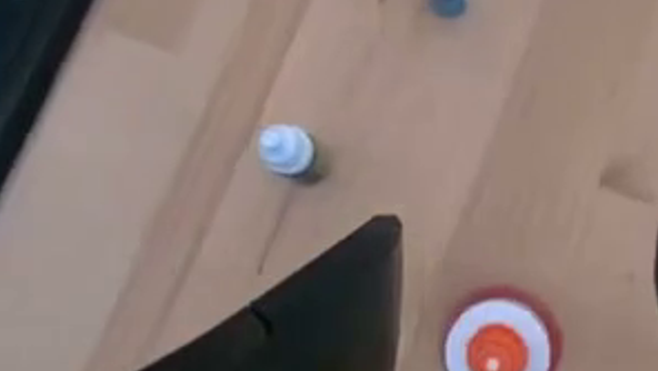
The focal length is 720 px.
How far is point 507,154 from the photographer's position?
0.282 meters

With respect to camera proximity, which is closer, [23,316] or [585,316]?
[585,316]

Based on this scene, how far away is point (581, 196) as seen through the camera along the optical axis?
0.892 feet

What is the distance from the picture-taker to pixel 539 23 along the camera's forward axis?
286 millimetres

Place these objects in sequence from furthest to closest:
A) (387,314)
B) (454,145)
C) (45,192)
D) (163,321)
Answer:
(45,192), (163,321), (454,145), (387,314)

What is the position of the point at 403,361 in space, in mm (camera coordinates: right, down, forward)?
(30, 68, 282)

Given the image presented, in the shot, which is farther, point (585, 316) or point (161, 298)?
point (161, 298)

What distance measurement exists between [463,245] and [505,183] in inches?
1.18

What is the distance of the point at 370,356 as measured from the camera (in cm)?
8.9

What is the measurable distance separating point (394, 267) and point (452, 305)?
185 mm

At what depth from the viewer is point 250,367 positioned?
0.216 feet

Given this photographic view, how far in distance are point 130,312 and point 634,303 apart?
0.661 feet

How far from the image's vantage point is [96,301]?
0.318 m

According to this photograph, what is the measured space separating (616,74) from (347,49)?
113 millimetres

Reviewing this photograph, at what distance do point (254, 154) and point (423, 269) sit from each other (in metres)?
0.086

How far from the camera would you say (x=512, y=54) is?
0.287 metres

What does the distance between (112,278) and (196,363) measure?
0.263 meters

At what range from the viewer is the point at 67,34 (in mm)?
339

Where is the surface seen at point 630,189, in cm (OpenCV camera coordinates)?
(11.8, 0.2, 26.7)

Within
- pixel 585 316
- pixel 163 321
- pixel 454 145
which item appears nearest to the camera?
pixel 585 316

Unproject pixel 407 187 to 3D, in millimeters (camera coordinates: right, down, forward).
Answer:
(33, 1, 291)

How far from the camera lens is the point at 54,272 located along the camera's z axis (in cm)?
32.5
